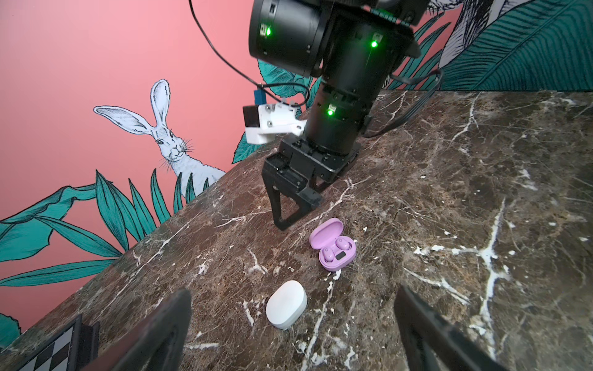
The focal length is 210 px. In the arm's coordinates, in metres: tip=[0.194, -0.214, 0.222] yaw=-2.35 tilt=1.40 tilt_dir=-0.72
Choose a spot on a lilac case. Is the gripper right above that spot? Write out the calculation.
Lilac case: at (333, 247)
Spot straight below the gripper: below the image
Error right in the image: about 0.007 m
Error up in the image: about 0.155 m
Image right, in the arm's axes = (cos(yaw), sin(yaw)) = (cos(-2.35), sin(-2.35)) = (-0.703, -0.711)
Image up, in the arm's axes = (-sin(yaw), cos(yaw)) = (0.711, -0.703)
Move = error right * image right + error up * image up = 0.007 * (-0.703, -0.711) + 0.155 * (0.711, -0.703) = (0.105, -0.114) m
Goal = tip + move = (0.194, -0.214) + (0.105, -0.114) = (0.299, -0.328) m
Length of the move = sqrt(0.105^2 + (-0.114)^2) = 0.155 m
Lined up (within 0.02 m)? 0.155 >= 0.02, so no
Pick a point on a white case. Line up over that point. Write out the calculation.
White case: at (286, 304)
Spot straight below the gripper: below the image
Error right in the image: about -0.069 m
Error up in the image: about 0.085 m
Image right, in the arm's axes = (cos(yaw), sin(yaw)) = (cos(-2.35), sin(-2.35)) = (-0.703, -0.711)
Image up, in the arm's axes = (-sin(yaw), cos(yaw)) = (0.711, -0.703)
Move = error right * image right + error up * image up = -0.069 * (-0.703, -0.711) + 0.085 * (0.711, -0.703) = (0.109, -0.011) m
Goal = tip + move = (0.194, -0.214) + (0.109, -0.011) = (0.303, -0.225) m
Length of the move = sqrt(0.109^2 + (-0.011)^2) = 0.110 m
Lined up before moving (within 0.02 m)? 0.110 >= 0.02, so no
